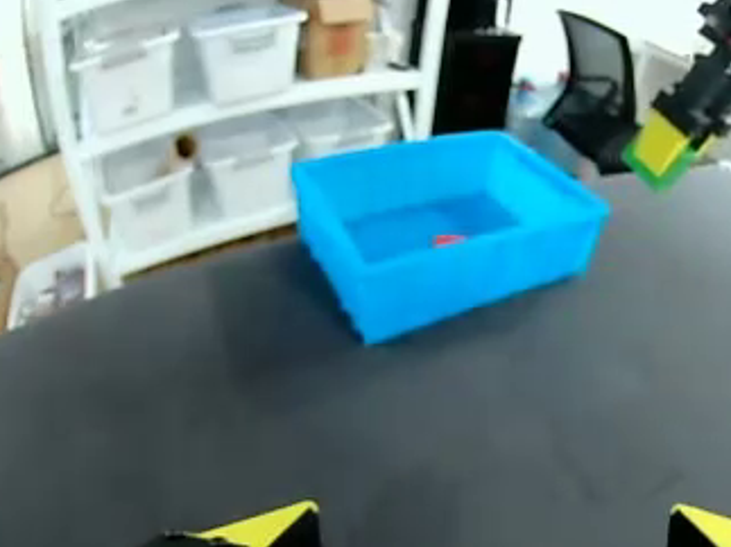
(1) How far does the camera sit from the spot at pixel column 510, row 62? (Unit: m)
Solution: around 1.636 meters
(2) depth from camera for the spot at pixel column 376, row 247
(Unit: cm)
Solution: around 43.1 centimeters
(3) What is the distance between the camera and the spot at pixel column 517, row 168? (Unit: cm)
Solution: around 45.8 centimeters
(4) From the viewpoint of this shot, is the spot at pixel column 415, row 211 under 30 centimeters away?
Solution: nope
